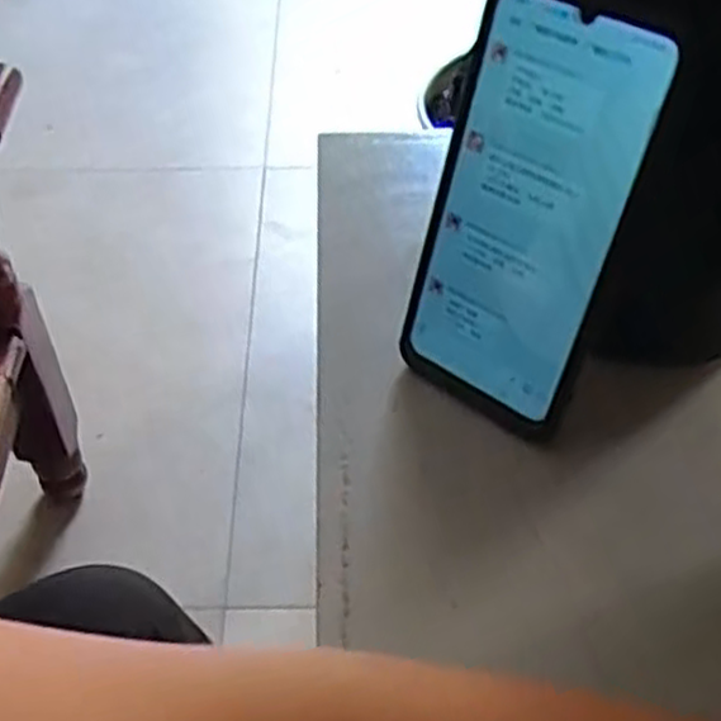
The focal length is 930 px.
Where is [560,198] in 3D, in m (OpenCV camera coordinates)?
(0.073, -0.059, 0.343)

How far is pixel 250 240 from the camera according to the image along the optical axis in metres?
1.433

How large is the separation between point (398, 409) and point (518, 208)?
106mm

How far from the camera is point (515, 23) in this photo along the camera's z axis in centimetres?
32.3

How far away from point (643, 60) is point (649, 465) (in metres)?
0.160

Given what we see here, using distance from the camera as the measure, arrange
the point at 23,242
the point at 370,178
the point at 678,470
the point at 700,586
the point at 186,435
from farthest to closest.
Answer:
the point at 23,242
the point at 186,435
the point at 370,178
the point at 678,470
the point at 700,586

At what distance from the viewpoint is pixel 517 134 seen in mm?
344

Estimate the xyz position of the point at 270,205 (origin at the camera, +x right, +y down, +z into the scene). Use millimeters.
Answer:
(-144, -248, 1489)

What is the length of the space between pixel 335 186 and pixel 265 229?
94.1 centimetres

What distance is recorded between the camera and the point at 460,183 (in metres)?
0.360

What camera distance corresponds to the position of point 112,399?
3.846 feet

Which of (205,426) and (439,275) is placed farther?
(205,426)

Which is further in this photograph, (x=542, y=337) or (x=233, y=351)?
(x=233, y=351)

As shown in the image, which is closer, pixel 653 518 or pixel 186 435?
pixel 653 518

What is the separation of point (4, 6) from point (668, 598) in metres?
2.396

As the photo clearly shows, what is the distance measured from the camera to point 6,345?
82.8 centimetres

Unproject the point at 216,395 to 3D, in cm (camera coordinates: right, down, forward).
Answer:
(-18.4, 4.5, 118.2)

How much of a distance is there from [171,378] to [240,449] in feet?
0.493

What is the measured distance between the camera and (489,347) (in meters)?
0.384

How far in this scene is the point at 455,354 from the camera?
39.8 cm

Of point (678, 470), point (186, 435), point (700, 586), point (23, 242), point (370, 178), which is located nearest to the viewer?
point (700, 586)

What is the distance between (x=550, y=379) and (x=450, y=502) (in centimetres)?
6.2

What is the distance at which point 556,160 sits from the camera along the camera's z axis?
1.114 ft
